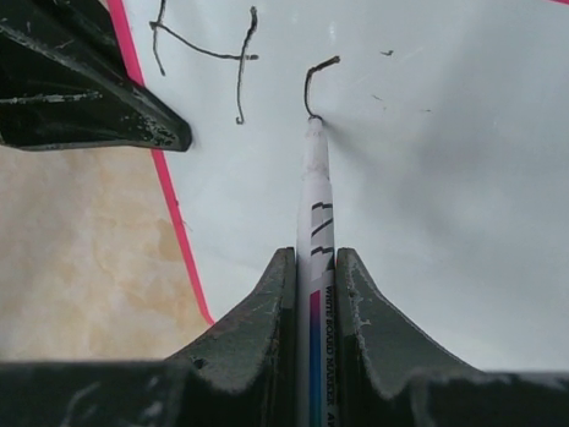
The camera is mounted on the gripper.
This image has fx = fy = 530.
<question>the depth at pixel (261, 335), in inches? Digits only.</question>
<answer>3.3</answer>
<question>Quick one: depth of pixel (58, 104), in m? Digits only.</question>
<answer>0.214</answer>
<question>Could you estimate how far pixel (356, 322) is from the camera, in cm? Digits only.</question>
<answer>8.9</answer>
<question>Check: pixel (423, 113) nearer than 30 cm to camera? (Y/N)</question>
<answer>Y.</answer>
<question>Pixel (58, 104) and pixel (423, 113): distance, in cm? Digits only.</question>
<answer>14.3</answer>
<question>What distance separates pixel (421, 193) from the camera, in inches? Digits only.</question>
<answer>7.3</answer>
